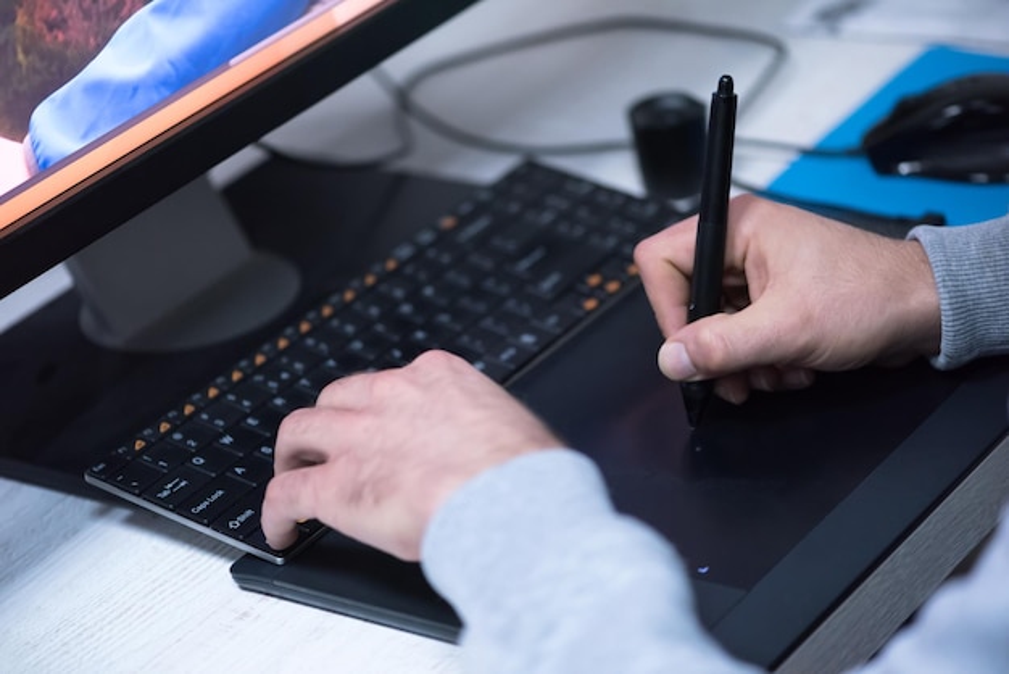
the monitor stand seen at (179, 278) distance from viewpoint ... 44.1 inches
distant one of pixel (531, 139), the black wireless keyboard ... pixel (531, 139)
point-to-point distance the stylus pen seen at (710, 232)–the monitor stand seen at (179, 278) ... 11.5 inches
the stylus pen z-depth ... 38.5 inches
pixel (616, 112) camera depth ... 50.4 inches
